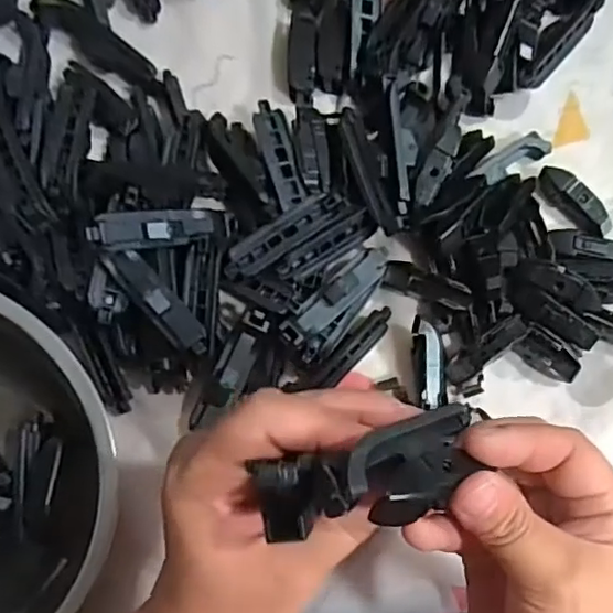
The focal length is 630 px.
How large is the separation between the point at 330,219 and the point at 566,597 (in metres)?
0.241

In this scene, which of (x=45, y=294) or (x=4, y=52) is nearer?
(x=45, y=294)

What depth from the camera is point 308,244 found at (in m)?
0.362

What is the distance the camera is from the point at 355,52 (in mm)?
391

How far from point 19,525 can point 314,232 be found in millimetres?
217

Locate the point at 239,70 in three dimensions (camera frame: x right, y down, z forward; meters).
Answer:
(-0.032, -0.131, 0.419)

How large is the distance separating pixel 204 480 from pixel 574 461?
123mm

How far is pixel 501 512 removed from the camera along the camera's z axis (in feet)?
0.621

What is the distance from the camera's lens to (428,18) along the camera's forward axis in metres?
0.397

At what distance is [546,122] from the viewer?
0.391 metres

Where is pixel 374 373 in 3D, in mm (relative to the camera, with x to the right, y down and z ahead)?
(41, 41, 367)

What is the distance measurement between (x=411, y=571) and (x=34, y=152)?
1.003 ft

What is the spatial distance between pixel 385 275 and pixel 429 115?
0.100 m

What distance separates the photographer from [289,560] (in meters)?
0.197

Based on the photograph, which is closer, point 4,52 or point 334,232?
point 334,232

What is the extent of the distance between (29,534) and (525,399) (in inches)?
10.98

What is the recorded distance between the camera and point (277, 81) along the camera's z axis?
413 mm

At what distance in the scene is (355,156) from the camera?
373mm

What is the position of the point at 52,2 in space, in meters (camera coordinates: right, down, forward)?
(-0.128, -0.154, 0.414)

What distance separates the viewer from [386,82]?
373 millimetres

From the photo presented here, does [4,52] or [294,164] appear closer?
[294,164]
